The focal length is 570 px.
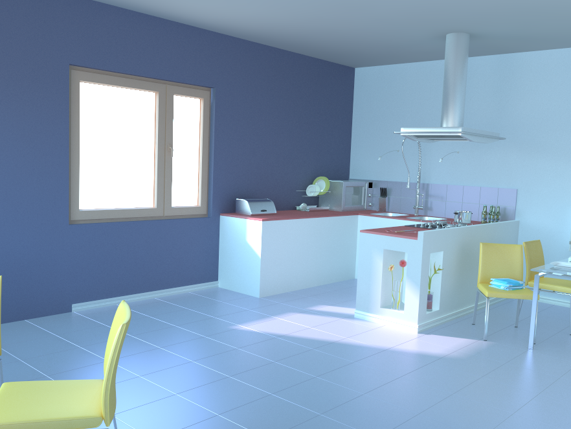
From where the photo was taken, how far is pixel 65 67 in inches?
177

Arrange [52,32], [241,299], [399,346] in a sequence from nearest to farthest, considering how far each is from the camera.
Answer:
1. [399,346]
2. [52,32]
3. [241,299]

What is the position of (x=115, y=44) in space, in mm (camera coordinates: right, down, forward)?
(-1401, -1402, 4790)

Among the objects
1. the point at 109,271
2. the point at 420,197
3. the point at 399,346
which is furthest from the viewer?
the point at 420,197

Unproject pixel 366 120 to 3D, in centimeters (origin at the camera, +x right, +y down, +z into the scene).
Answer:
(100, -117, 711)

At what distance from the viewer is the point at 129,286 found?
16.7ft

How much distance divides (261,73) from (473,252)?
2.81 metres

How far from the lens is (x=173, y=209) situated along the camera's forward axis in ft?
17.8

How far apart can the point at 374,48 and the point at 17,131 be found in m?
3.54

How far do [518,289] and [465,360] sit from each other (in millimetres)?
911

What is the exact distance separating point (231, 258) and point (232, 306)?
2.33 ft

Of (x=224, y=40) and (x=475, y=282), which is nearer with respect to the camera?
(x=475, y=282)

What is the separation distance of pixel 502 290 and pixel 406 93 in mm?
3075

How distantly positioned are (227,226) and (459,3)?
291cm

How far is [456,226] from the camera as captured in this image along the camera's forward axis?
17.2 ft

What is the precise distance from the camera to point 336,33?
17.6ft

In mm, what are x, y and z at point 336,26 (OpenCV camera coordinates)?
(449, -1657, 5077)

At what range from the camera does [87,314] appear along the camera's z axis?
4.66 m

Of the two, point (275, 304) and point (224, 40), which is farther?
point (224, 40)

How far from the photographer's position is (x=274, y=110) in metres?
6.22

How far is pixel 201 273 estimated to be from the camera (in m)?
5.68

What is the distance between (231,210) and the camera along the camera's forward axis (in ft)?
19.3

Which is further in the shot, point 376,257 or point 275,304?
point 275,304
